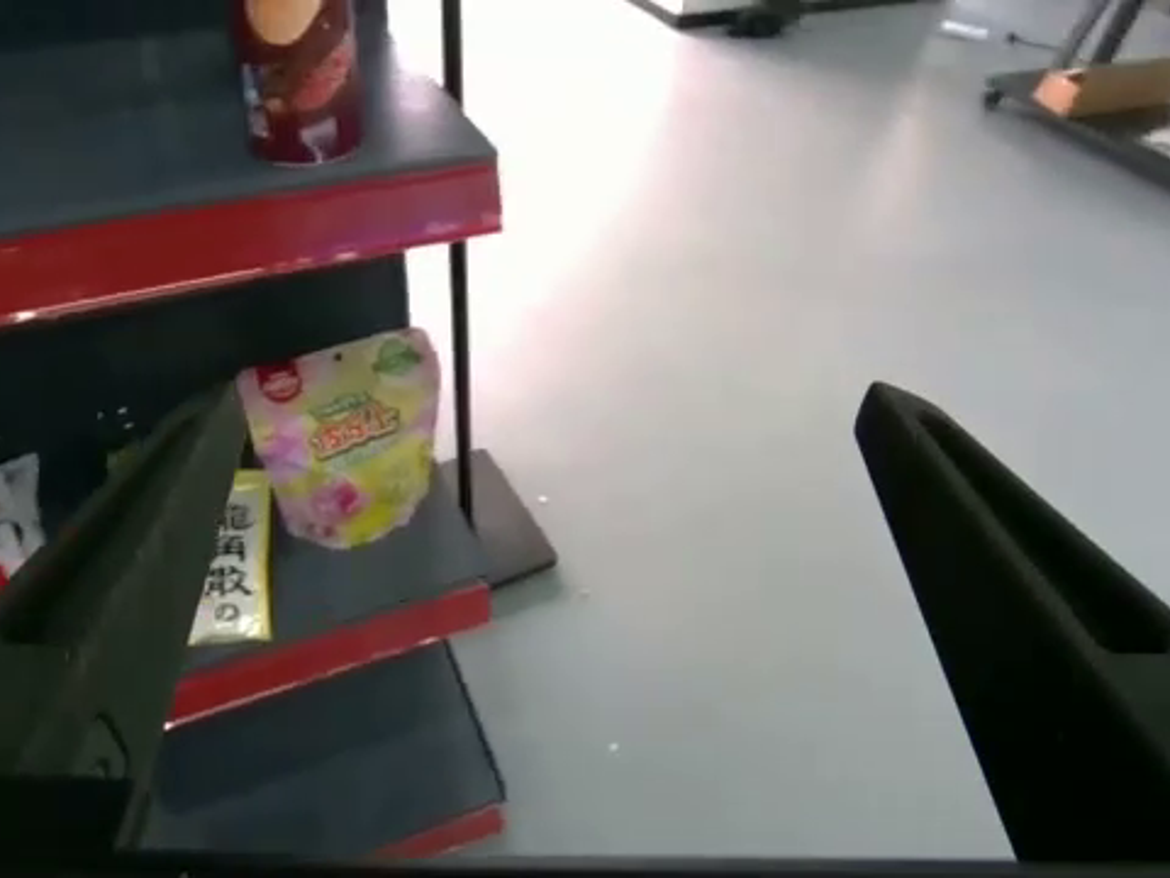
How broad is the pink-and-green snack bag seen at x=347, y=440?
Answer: Around 15.6 centimeters across.
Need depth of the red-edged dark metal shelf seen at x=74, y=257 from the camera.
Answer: About 39.6 centimeters from the camera.
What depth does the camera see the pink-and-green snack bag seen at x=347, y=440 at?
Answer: Close to 71.4 centimeters.
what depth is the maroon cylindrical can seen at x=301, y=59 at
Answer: 40.3 centimeters or so.
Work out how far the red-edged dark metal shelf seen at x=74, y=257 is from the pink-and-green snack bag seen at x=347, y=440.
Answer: About 34.0 centimeters.
